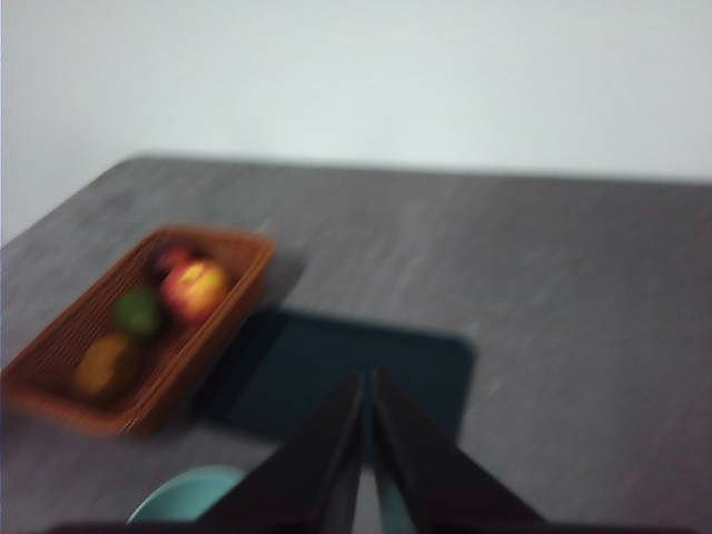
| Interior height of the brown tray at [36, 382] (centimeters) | 6 |
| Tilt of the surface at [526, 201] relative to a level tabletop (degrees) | 0 |
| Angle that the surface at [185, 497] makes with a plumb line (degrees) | 8 |
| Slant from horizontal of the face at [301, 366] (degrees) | 1 |
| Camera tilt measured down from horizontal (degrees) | 40 |
